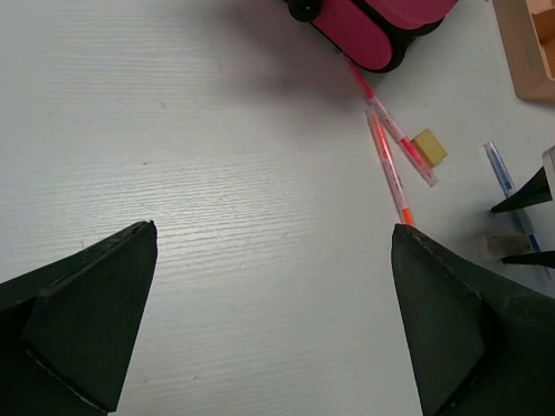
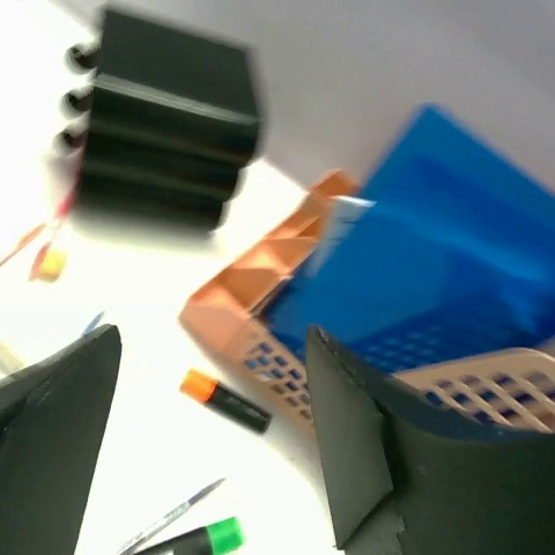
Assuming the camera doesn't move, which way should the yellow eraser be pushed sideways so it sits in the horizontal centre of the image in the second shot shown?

right

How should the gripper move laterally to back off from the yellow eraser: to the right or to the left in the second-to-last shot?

left

